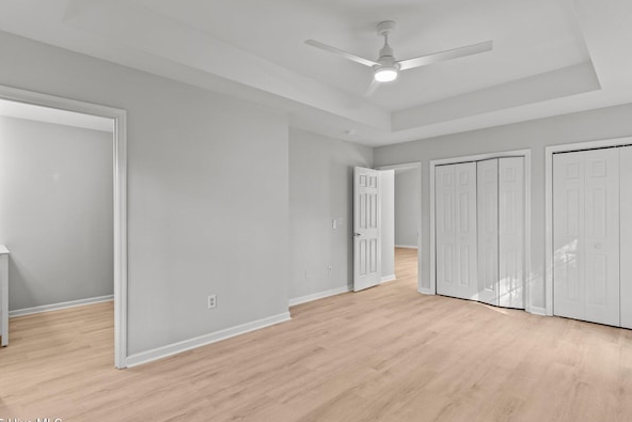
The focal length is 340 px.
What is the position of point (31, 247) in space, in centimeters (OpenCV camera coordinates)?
(-388, 50, 446)

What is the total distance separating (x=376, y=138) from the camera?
5504mm

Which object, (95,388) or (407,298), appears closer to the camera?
(95,388)

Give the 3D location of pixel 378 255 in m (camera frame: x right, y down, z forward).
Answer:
(1.12, 0.81, 6.07)

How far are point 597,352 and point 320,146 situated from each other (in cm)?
403

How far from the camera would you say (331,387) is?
2.53 meters

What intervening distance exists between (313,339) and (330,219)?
227 centimetres

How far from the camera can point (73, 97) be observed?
259cm

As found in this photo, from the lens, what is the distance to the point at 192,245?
3.27 meters

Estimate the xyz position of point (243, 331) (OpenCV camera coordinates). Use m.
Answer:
(-0.80, 1.33, 3.66)

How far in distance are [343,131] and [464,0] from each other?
2679 millimetres

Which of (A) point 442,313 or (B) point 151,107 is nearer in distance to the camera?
(B) point 151,107

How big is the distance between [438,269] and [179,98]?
14.6ft

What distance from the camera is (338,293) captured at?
548cm

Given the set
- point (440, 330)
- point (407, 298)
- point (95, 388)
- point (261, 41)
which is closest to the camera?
point (95, 388)

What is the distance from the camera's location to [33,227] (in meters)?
4.48

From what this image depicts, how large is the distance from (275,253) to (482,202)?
122 inches

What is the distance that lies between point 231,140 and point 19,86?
174cm

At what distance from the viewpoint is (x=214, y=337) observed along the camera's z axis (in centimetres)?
340

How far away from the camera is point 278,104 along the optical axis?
379 centimetres

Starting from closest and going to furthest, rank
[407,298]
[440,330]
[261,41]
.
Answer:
[261,41], [440,330], [407,298]

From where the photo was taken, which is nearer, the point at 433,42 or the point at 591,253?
the point at 433,42

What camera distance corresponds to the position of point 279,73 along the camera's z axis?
3.51 meters
